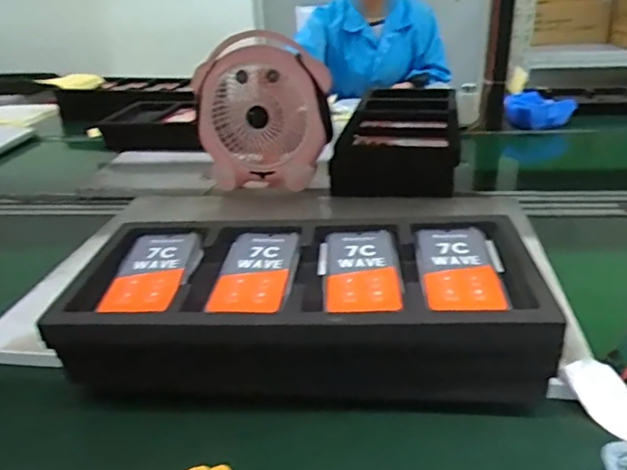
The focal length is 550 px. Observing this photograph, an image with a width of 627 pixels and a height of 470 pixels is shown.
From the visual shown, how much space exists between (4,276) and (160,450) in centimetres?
58.1

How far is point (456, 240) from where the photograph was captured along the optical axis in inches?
24.73

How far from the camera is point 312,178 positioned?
1.040 metres

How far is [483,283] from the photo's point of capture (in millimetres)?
554

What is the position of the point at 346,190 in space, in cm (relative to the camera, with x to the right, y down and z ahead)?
(5.8, -7.9, 97.2)

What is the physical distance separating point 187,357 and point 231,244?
16.9cm

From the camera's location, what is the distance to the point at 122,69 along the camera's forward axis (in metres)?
2.642

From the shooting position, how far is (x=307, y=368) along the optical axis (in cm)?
53.0

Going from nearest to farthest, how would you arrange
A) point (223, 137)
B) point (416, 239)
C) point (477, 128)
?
point (416, 239)
point (223, 137)
point (477, 128)

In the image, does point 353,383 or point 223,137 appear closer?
point 353,383

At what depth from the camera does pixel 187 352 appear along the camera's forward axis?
20.54 inches

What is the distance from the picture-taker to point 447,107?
3.813 ft

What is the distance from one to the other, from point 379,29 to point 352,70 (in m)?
0.148

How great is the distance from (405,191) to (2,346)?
2.180 ft

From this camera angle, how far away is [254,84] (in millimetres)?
961

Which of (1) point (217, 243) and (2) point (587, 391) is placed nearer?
(2) point (587, 391)

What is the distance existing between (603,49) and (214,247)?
2.173m

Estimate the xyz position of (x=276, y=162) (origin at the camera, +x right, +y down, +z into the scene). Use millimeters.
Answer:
(-68, -133, 1009)

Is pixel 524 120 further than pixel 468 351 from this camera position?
Yes

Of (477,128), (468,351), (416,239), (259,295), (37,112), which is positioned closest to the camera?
(468,351)

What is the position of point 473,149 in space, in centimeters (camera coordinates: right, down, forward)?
(40.6, -21.7, 139.4)

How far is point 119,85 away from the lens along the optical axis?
63.69 inches

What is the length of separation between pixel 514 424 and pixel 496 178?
3.286 ft
